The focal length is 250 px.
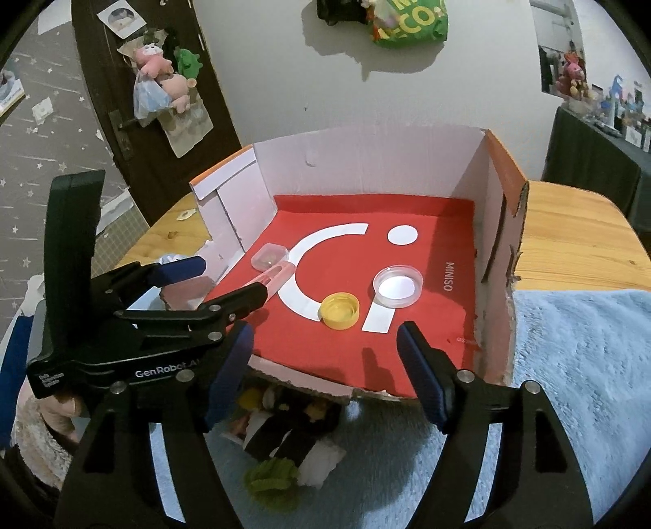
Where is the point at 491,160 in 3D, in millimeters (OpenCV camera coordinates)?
(149, -88, 173)

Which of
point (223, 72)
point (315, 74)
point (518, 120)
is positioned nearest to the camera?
point (518, 120)

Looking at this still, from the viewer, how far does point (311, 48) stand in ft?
2.97

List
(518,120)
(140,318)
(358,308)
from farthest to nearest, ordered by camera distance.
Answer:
1. (518,120)
2. (358,308)
3. (140,318)

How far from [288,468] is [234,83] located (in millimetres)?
1674

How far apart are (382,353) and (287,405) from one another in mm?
74

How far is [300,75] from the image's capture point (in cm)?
104.1

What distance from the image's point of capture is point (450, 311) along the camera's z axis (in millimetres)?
172

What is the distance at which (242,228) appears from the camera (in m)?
0.30

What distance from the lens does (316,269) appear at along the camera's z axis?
25.0cm

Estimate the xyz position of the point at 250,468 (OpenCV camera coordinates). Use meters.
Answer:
(-0.050, 0.143, 0.122)

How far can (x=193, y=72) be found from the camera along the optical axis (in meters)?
0.90

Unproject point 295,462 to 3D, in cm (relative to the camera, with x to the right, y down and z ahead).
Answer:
(-1.6, 11.5, 10.8)

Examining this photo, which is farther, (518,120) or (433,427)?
(518,120)

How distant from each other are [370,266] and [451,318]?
0.303 feet

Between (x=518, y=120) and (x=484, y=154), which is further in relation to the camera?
(x=518, y=120)

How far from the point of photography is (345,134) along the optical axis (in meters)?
0.25

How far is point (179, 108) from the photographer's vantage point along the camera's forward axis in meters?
0.93

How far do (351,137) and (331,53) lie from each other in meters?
1.08

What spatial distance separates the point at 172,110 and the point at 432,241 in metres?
1.32

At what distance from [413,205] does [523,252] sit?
0.14 metres

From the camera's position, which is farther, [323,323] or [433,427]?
[323,323]

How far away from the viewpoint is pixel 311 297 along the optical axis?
22.3 cm
